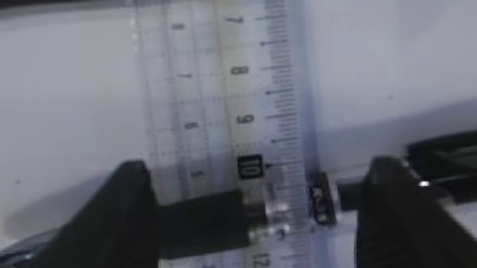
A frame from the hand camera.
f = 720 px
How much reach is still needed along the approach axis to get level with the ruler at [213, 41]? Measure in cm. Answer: Roughly 2.7 cm.
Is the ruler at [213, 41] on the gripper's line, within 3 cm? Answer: Yes.
